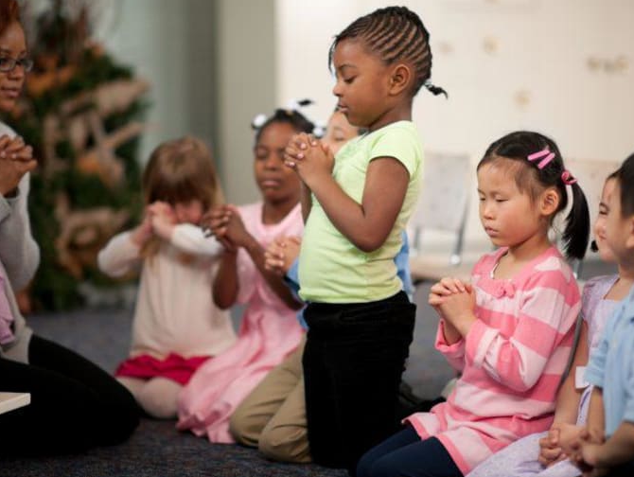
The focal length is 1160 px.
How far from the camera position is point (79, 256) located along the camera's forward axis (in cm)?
445

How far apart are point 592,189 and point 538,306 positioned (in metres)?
0.85

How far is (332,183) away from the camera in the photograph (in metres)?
2.25

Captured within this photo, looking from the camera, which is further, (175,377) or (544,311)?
(175,377)

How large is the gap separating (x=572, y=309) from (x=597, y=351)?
0.27m

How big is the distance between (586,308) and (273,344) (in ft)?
3.33

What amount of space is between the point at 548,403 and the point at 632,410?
0.44 metres

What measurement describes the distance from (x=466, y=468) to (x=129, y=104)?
116 inches

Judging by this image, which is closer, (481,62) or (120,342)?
(120,342)

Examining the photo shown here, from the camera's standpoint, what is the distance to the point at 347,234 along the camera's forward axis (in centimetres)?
224

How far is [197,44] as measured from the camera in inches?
212

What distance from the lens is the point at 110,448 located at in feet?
8.72

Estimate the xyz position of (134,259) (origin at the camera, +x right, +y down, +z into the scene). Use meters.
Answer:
(-0.49, 0.06, 3.12)

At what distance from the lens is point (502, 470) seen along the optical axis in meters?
2.00

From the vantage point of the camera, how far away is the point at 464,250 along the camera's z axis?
5044 millimetres

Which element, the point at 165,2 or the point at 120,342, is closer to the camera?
the point at 120,342

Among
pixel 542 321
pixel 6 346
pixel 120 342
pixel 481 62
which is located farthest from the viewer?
pixel 481 62

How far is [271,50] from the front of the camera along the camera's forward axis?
4769 mm

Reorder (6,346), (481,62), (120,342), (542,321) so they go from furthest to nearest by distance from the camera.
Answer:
(481,62) → (120,342) → (6,346) → (542,321)

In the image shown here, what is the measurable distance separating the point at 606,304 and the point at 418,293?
1118 mm

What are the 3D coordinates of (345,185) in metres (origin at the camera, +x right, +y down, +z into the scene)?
(0.06, -0.10, 2.30)

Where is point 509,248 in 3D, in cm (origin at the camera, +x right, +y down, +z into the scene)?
(36, 2, 217)

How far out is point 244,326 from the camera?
298cm
